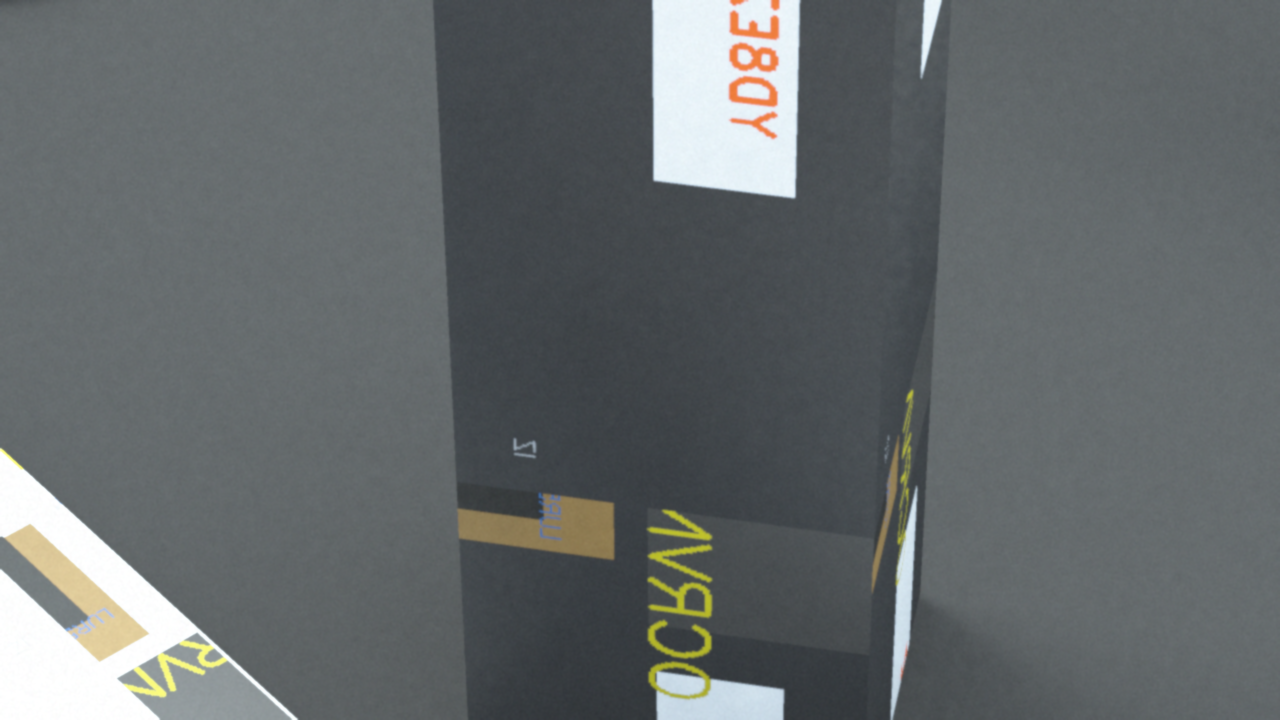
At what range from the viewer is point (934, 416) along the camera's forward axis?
2.521 feet

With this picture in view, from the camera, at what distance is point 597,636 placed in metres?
0.663

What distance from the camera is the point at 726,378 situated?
62.2 cm

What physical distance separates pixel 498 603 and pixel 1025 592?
0.376 ft

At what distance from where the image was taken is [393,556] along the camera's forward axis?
0.741m

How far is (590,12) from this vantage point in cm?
58.2

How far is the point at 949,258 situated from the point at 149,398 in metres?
0.155

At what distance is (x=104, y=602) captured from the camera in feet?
2.350

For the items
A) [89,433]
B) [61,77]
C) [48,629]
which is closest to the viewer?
[48,629]

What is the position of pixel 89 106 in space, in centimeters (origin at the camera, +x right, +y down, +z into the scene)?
(-11.1, -5.1, 84.0)

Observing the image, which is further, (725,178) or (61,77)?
(61,77)

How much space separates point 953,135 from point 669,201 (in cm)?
23.8

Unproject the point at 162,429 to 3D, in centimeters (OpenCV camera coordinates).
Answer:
(-8.8, 1.3, 76.7)

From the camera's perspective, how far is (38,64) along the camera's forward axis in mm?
851

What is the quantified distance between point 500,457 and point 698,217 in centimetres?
6.1

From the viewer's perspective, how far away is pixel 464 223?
612 mm

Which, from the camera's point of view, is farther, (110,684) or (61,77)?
(61,77)

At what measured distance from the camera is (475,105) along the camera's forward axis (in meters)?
0.597

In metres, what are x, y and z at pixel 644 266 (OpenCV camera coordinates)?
(0.001, -0.014, 0.611)

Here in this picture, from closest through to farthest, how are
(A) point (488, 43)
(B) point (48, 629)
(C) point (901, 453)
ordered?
(A) point (488, 43)
(C) point (901, 453)
(B) point (48, 629)

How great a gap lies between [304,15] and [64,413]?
0.420 feet
